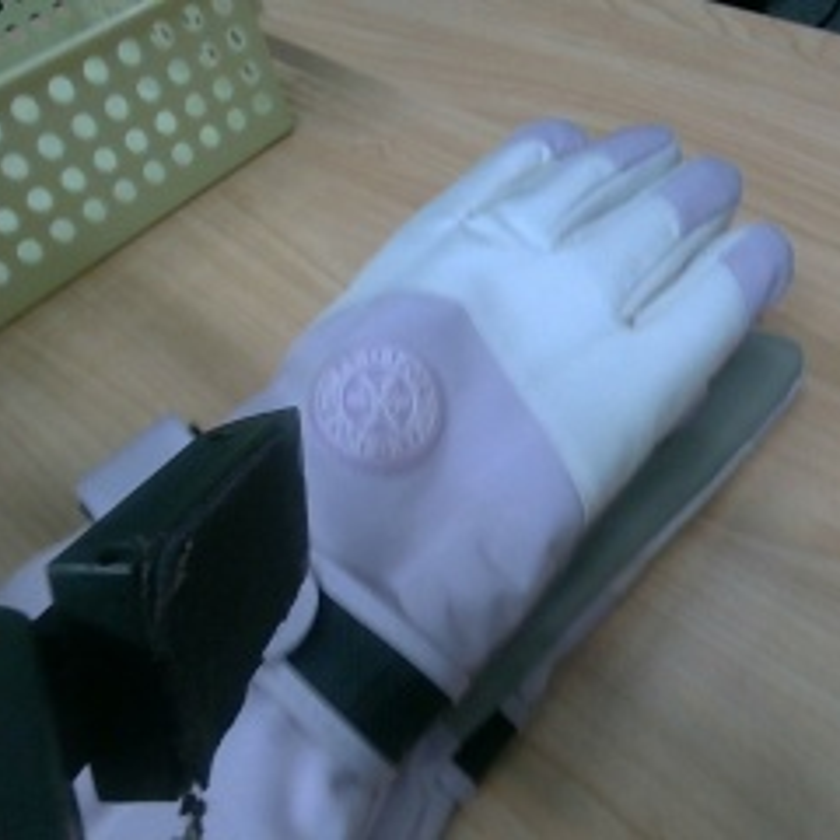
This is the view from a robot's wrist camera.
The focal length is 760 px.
true width of the round embossed badge at (x=379, y=404) (meters): 0.029
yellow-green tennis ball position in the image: yellow-green tennis ball not found
basket pixel: (x=50, y=159)
pixel of the dark strap: (x=358, y=673)
